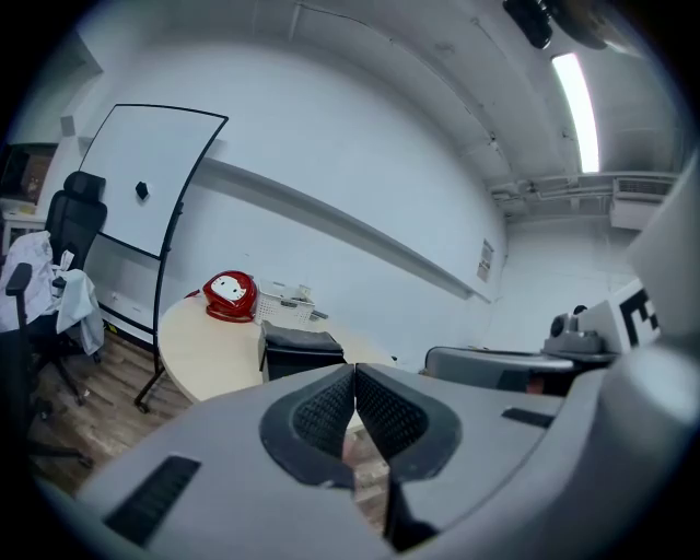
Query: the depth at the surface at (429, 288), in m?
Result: about 1.701 metres
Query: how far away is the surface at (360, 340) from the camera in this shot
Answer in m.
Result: about 0.865 metres
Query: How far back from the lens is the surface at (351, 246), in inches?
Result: about 50.5 inches
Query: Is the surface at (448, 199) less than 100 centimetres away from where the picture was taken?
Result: no
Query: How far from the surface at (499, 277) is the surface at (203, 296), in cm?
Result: about 363.9 centimetres
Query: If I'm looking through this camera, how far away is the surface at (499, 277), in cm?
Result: about 228.3 centimetres
